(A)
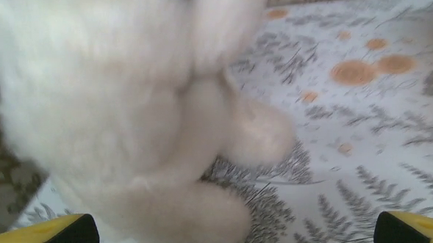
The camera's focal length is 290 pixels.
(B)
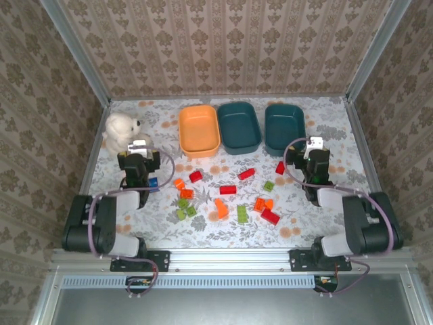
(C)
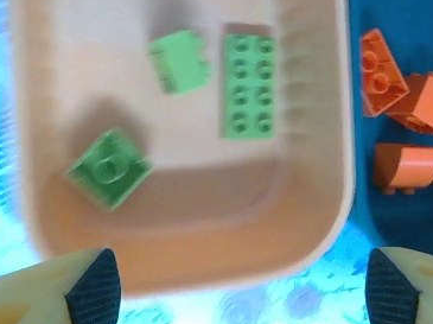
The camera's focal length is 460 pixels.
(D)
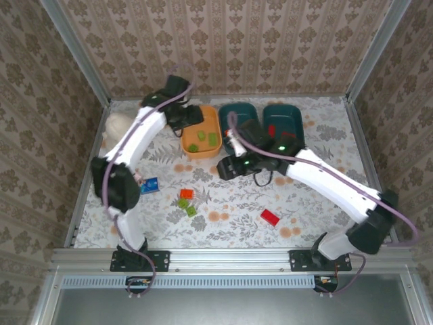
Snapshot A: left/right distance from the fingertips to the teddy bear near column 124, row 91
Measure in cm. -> left: 3.6
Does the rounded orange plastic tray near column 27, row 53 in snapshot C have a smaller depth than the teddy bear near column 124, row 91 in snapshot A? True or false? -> False
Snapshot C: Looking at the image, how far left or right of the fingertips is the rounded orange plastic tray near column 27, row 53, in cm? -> left: 11.3
